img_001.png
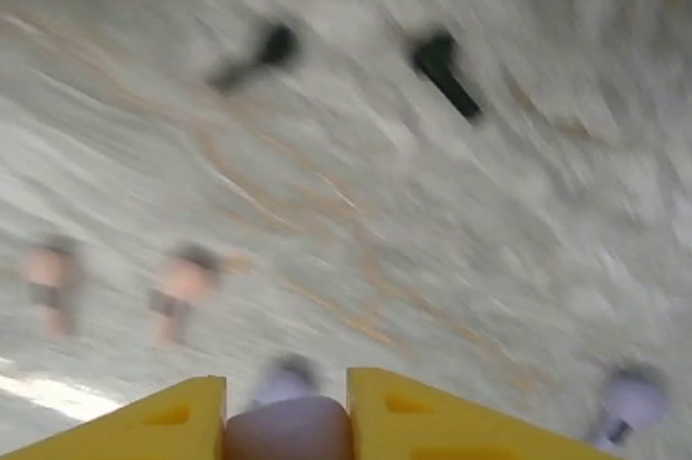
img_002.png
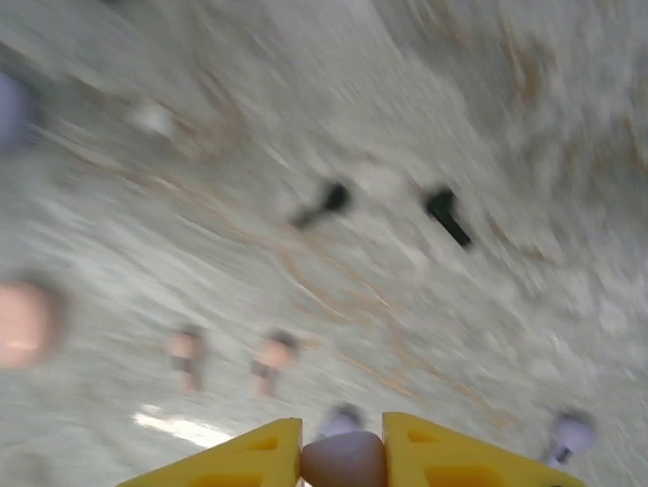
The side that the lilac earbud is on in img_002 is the right.
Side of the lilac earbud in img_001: right.
